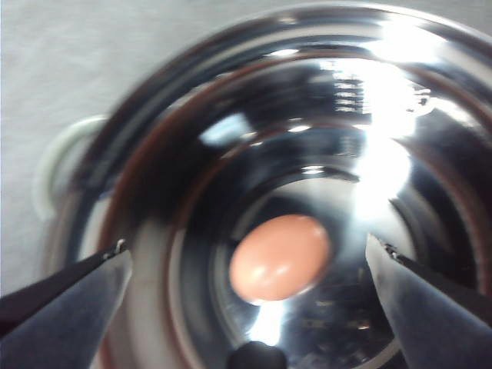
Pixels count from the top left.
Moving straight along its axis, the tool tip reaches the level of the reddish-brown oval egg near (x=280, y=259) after 4.2 centimeters.
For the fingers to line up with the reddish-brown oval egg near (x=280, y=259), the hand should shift 1.6 centimeters to the right.
